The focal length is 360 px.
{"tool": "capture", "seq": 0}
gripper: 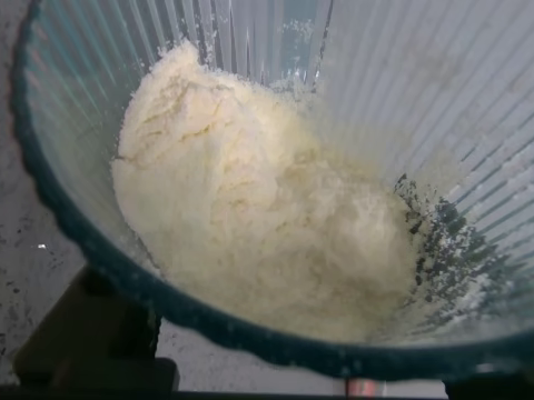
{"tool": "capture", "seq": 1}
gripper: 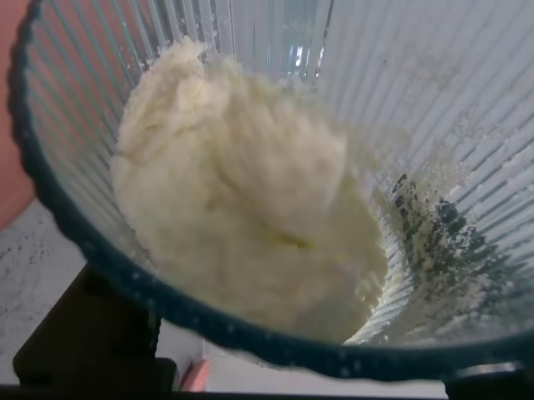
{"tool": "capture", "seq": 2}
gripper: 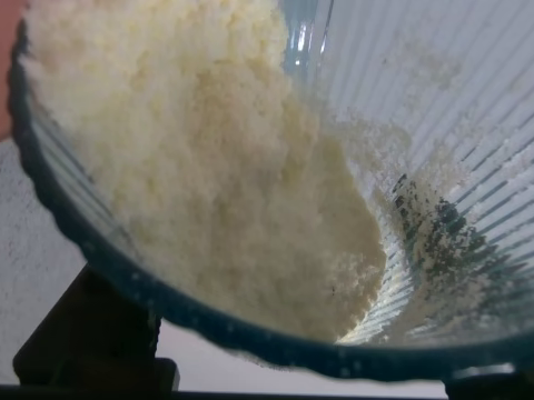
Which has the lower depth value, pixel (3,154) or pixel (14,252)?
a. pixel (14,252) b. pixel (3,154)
b
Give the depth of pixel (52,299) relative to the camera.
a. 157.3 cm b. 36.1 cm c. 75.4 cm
b
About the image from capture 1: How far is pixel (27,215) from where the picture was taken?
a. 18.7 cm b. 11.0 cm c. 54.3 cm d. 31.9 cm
a
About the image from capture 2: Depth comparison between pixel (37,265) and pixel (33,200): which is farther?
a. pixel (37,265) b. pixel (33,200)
a
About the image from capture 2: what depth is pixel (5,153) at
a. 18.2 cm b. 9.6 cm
a
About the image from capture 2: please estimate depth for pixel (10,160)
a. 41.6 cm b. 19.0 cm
b
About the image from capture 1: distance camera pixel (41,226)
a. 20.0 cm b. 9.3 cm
a
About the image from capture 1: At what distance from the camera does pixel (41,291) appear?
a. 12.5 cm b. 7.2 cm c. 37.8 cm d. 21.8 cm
d
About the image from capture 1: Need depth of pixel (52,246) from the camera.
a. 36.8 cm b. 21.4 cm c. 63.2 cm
b
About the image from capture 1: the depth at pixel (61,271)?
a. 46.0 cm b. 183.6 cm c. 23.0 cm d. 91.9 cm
c
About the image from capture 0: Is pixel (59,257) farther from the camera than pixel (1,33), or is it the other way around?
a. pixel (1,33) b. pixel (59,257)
b
